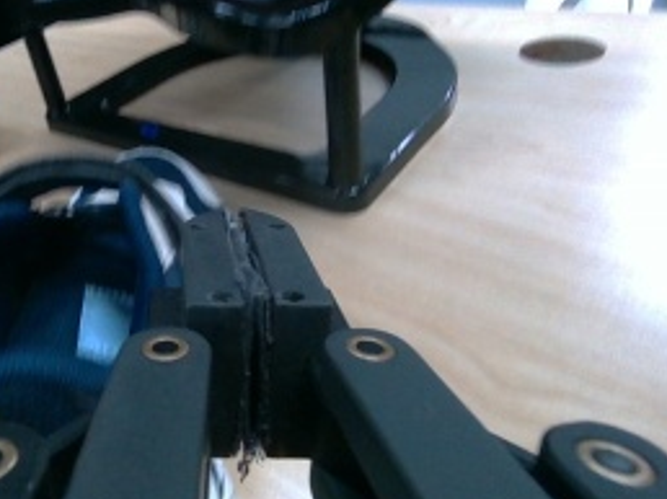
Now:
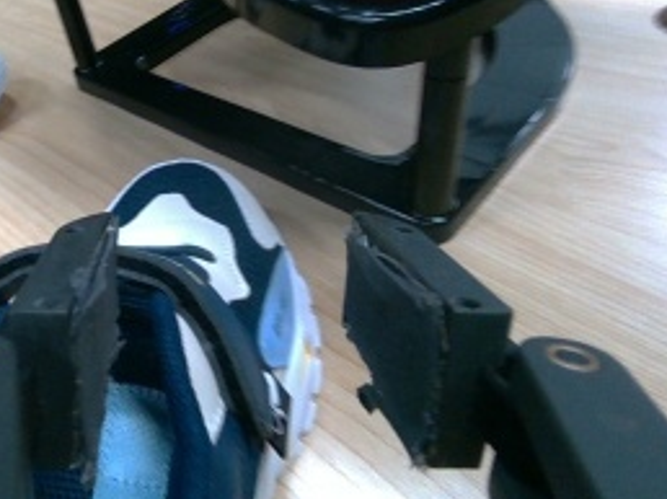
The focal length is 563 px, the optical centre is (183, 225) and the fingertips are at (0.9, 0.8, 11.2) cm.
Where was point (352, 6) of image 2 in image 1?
[265, 15]
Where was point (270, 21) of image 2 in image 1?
[205, 36]
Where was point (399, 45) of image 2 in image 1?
[303, 41]
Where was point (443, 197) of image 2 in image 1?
[358, 175]
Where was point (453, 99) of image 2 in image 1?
[350, 88]
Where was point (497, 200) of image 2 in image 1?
[403, 178]
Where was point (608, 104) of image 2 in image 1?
[485, 110]
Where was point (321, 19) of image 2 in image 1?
[243, 27]
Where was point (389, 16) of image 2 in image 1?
[292, 21]
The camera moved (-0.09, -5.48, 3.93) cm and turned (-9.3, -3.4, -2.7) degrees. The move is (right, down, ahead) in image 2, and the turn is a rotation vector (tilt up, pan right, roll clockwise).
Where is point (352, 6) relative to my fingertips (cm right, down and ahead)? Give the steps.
Same point in image 1: (265, 15)
Lens distortion: small
Corrected for the turn = (265, 15) rotated by (9.3, 3.4, 2.7) degrees = (320, -95)
Parallax in y = -95 − 6 = -101 px
Pixels from centre = -95 − 225 = -320 px
Depth = (focal length × move down − pixels from centre × move ahead) ÷ parallax = (563 × (-5.48) − (-320) × 3.93) ÷ (-101) = (-3085.24 − (-1257.6)) ÷ (-101) = -1827.64 ÷ (-101) = 18.1 cm
Right of the camera = (x − centre x) × depth ÷ focal length = (352 − 183) × 18.1 ÷ 563 = 5.4 cm
Down from the camera = (y − centre y) × depth ÷ focal length = (6 − 225) × 18.1 ÷ 563 = -7.0 cm
From the fingertips = (right, down, depth) − fingertips = (5.4, -7.0, 18.1) − (0.9, 0.8, 11.2) = (4.5, -7.8, 6.9) cm
Would closing now pinch that exact spot? no
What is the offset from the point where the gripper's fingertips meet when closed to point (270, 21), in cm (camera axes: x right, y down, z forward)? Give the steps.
Same point in image 1: (205, 36)
Lens distortion: small
Corrected for the turn = (205, 36) rotated by (9.3, 3.4, 2.7) degrees = (253, -72)
Parallax in y = -72 − 21 = -93 px
Pixels from centre = -72 − 225 = -297 px
Depth = (focal length × move down − pixels from centre × move ahead) ÷ parallax = (563 × (-5.48) − (-297) × 3.93) ÷ (-93) = (-3085.24 − (-1167.21)) ÷ (-93) = -1918.03 ÷ (-93) = 20.6 cm
Right of the camera = (x − centre x) × depth ÷ focal length = (270 − 183) × 20.6 ÷ 563 = 3.2 cm
Down from the camera = (y − centre y) × depth ÷ focal length = (21 − 225) × 20.6 ÷ 563 = -7.5 cm
From the fingertips = (right, down, depth) − fingertips = (3.2, -7.5, 20.6) − (0.9, 0.8, 11.2) = (2.3, -8.3, 9.4) cm
Would closing now pinch that exact spot? no
